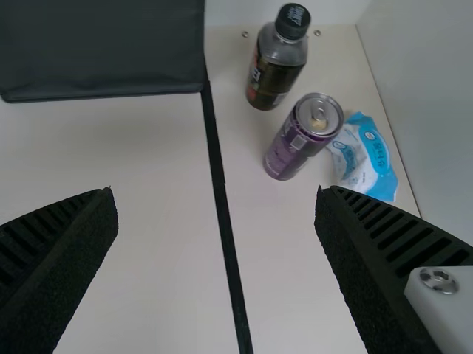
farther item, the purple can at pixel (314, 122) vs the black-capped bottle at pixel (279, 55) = black-capped bottle
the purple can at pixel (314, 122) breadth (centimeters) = 5.2
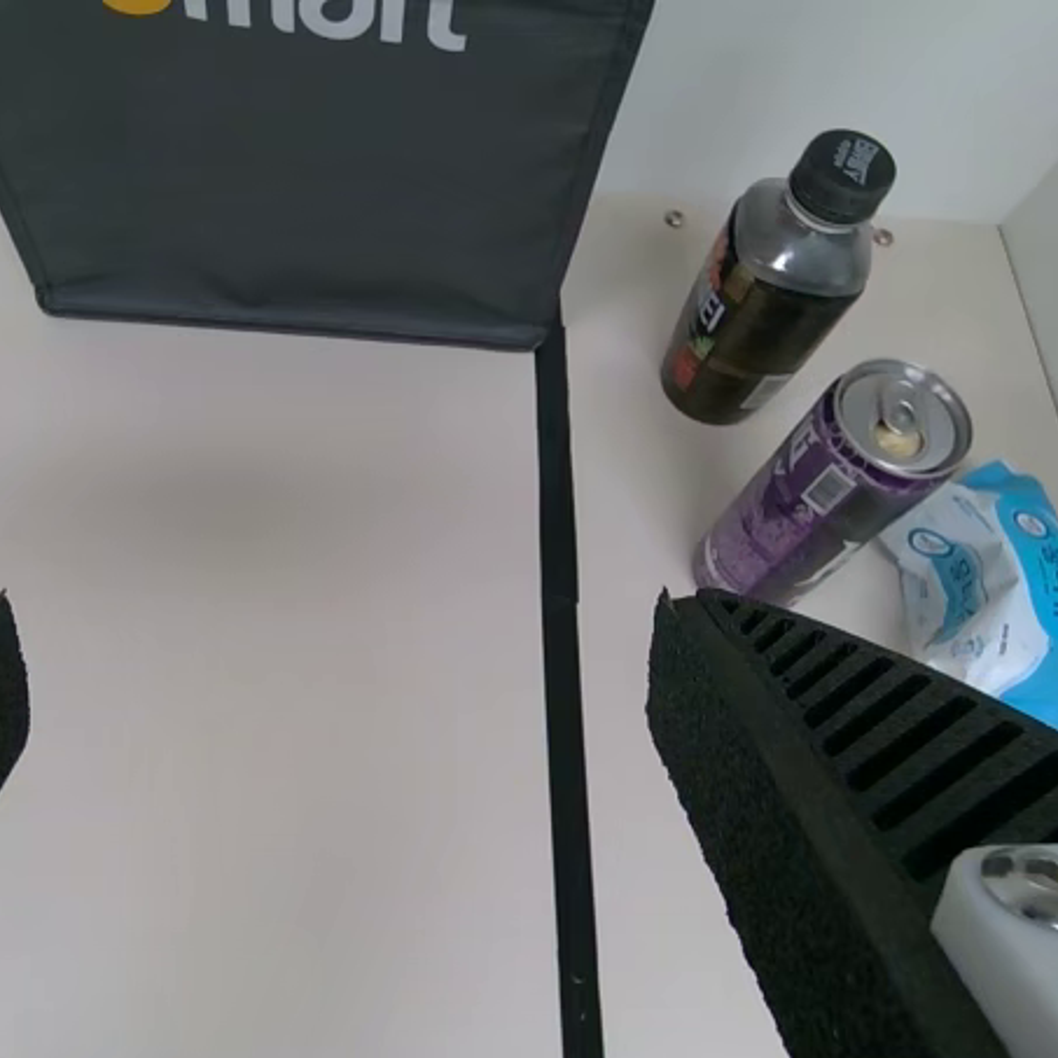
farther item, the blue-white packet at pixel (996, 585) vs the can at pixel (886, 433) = blue-white packet
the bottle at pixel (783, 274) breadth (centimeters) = 7.0
